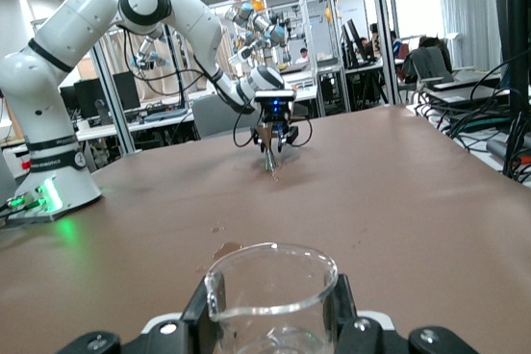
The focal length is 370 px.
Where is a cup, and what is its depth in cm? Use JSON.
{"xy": [266, 289], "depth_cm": 16.7}
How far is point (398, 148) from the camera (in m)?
0.954
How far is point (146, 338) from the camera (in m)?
0.116
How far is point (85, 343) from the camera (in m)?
0.105
